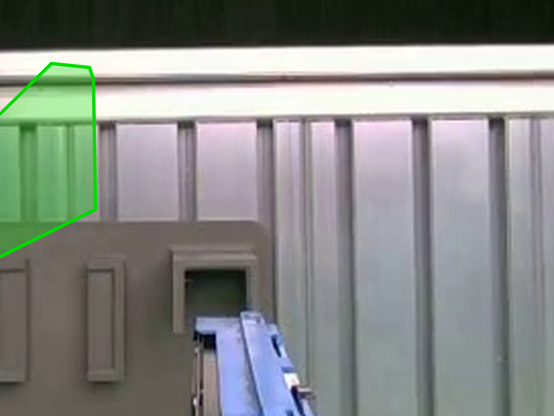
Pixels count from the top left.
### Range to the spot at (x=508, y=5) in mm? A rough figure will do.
Maybe 1288 mm.

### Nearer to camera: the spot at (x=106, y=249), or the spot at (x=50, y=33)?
Should be the spot at (x=106, y=249).

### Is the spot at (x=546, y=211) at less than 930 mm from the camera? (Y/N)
Y.

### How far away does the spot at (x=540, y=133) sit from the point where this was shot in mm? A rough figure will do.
Estimated at 427 mm.

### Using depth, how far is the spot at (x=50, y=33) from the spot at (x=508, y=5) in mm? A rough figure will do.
Around 721 mm.

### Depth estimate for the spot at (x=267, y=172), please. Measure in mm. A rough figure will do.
The spot at (x=267, y=172) sits about 412 mm away.

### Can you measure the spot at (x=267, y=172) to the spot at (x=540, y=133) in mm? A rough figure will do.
It's about 143 mm.

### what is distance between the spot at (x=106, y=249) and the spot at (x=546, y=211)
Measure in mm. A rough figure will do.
Approximately 226 mm.

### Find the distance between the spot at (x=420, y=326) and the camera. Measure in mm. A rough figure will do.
I'd say 424 mm.

